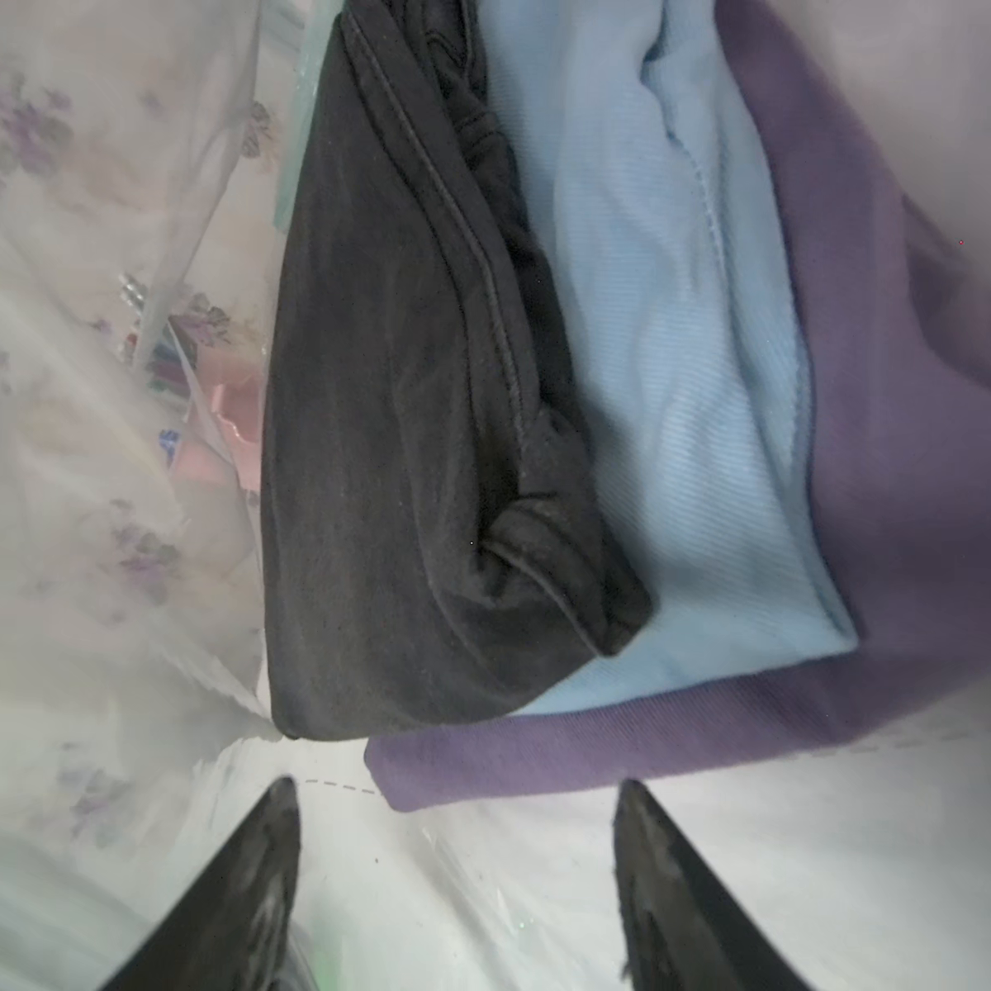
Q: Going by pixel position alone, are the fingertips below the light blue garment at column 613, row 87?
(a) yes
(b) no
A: (a)
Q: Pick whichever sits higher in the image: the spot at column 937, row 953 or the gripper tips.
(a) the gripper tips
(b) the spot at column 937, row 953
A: (a)
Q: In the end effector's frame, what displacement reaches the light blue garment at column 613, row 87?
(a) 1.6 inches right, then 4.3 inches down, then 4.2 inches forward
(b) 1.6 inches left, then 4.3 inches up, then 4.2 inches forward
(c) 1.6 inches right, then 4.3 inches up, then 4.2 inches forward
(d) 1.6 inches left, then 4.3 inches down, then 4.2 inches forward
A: (c)
